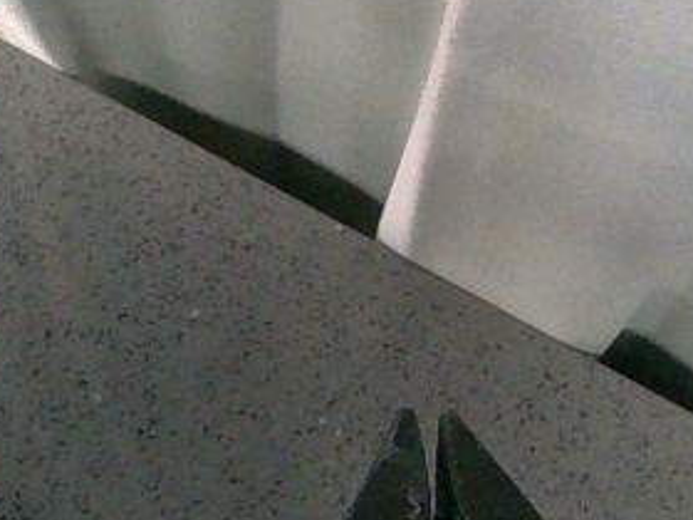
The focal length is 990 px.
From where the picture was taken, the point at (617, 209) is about 27.5 centimetres away.
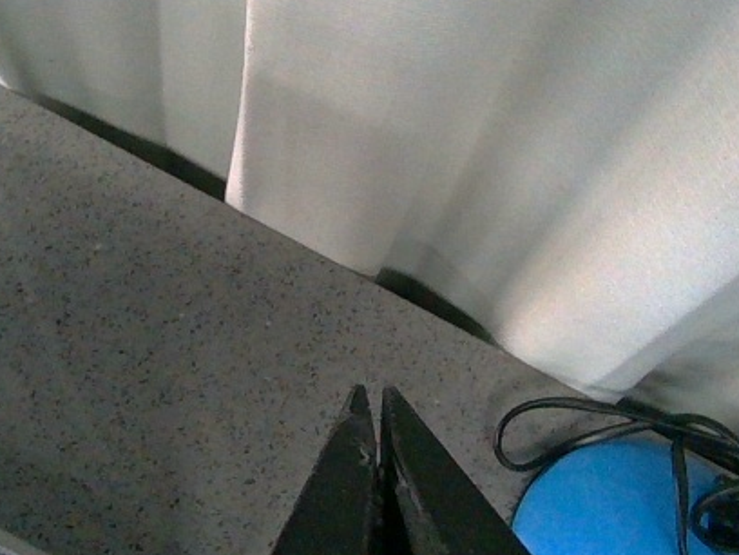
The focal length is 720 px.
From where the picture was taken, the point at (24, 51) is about 39.3 centimetres away.
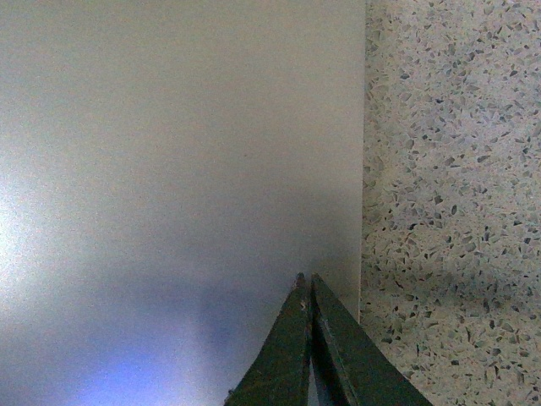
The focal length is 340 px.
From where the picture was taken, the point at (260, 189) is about 11.0 centimetres away.
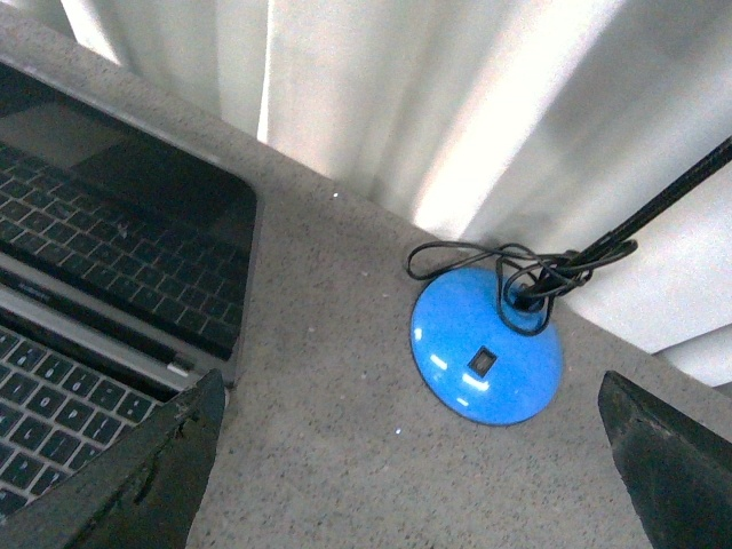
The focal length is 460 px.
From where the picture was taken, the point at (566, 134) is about 31.0 centimetres away.
